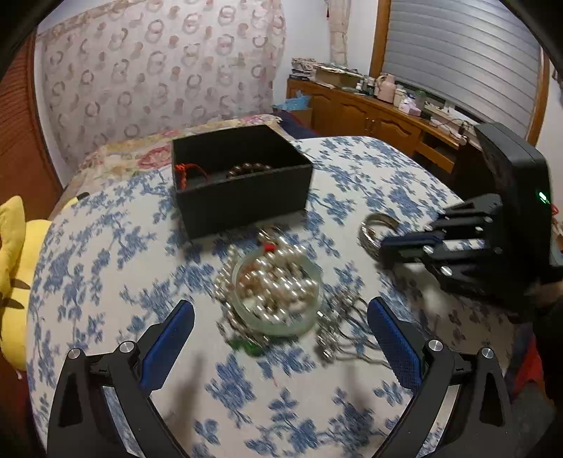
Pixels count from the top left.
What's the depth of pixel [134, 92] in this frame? Approx. 3.9 feet
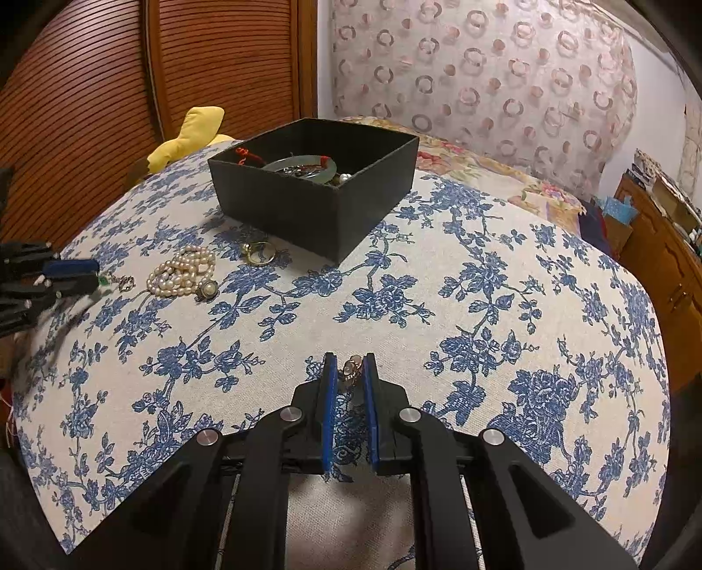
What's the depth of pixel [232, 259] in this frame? Approx. 0.6 feet
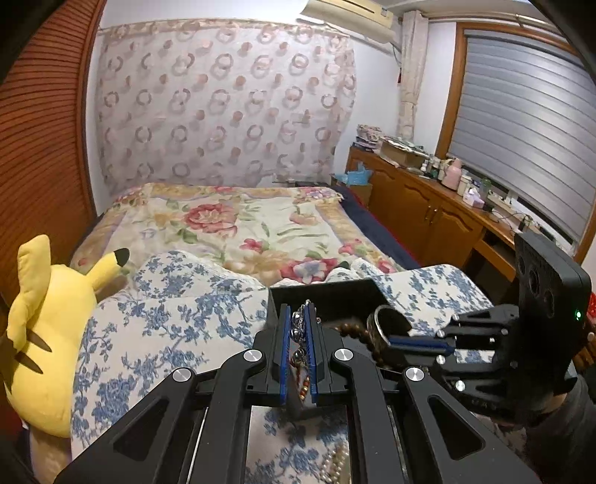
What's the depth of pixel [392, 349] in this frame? Approx. 0.5 feet
